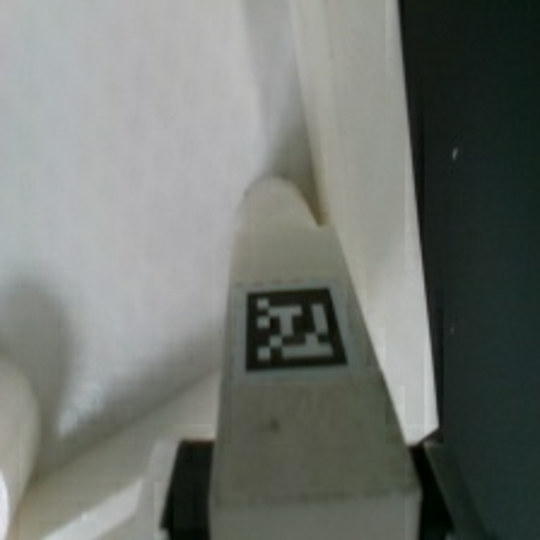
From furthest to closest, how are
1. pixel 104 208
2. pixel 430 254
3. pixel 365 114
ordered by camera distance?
pixel 430 254
pixel 104 208
pixel 365 114

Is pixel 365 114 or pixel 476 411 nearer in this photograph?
pixel 365 114

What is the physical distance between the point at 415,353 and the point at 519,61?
0.253ft

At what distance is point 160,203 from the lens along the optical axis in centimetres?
13.7

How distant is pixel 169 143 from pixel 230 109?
0.072ft

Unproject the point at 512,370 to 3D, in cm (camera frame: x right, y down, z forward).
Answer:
(10.7, 2.6, 17.1)

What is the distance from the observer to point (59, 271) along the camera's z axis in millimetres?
137

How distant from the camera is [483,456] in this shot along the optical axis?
0.179 metres

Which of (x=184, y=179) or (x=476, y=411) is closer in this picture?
(x=184, y=179)

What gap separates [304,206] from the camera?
5.29 inches

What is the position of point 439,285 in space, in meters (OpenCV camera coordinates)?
(0.069, 0.005, 0.159)

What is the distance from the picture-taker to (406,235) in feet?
0.400

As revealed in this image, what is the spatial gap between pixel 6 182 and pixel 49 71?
1.06 inches

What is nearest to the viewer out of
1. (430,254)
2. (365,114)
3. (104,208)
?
(365,114)

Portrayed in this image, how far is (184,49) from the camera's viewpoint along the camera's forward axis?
12.8cm

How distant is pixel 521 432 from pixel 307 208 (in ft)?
0.412

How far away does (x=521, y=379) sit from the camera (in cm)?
17.3

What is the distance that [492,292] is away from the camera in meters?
0.163

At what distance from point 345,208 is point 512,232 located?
0.086m

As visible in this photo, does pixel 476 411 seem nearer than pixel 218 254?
No

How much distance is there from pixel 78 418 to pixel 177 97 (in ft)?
0.264

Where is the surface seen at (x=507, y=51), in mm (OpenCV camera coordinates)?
(88, -45, 144)

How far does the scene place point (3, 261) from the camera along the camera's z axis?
0.134 metres
